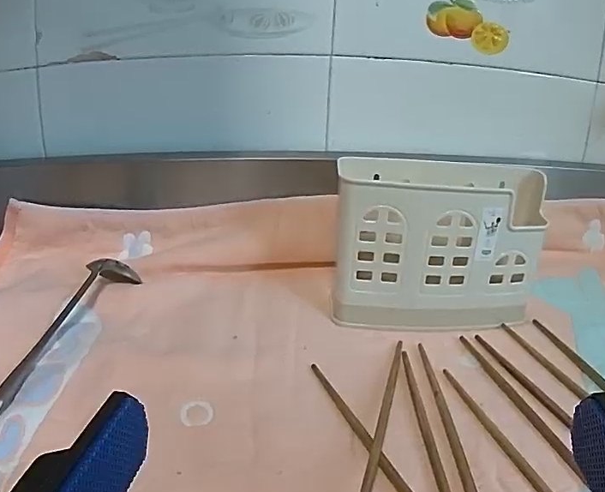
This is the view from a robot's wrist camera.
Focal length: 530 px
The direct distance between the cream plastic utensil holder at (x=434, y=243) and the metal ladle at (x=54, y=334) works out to 346 mm.
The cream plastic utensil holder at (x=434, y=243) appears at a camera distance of 440 mm.
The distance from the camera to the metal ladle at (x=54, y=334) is 433 mm.
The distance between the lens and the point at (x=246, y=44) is 524 mm.
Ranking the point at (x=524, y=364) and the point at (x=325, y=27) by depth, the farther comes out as the point at (x=325, y=27).
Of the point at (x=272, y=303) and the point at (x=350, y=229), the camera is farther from the point at (x=272, y=303).
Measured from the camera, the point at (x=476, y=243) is 439 mm away.
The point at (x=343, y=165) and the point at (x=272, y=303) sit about 149 mm from each other.
